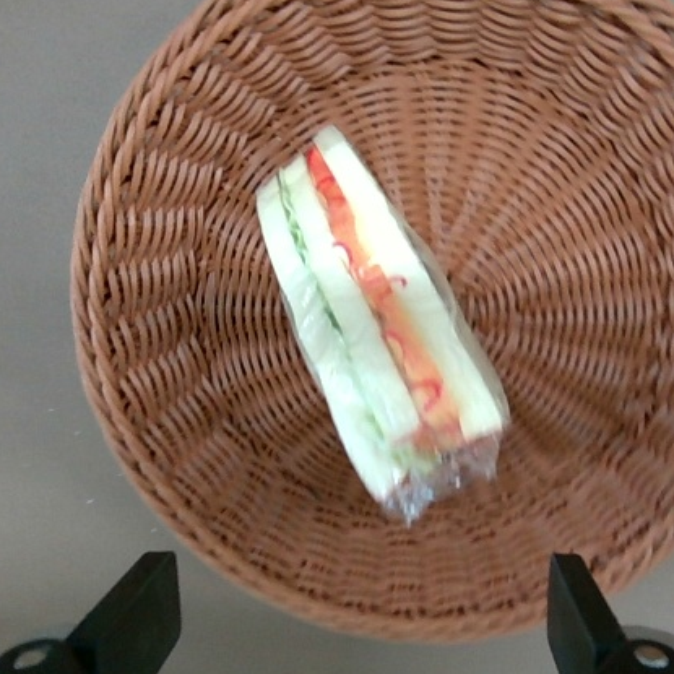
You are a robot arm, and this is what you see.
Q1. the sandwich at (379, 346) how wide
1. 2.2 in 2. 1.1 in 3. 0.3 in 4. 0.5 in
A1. 1

